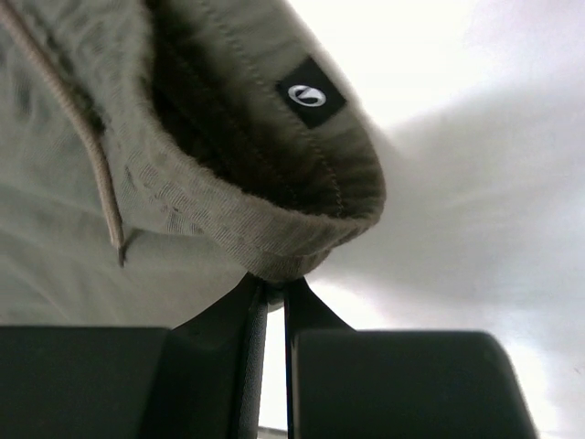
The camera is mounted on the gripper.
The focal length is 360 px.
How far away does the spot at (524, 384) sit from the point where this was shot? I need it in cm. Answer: approximately 16.1cm
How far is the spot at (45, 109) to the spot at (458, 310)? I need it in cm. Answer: approximately 19.7cm
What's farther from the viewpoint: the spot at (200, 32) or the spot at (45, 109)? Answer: the spot at (45, 109)
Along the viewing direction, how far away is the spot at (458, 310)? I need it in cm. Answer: approximately 14.6cm
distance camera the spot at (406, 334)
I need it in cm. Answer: approximately 3.3cm
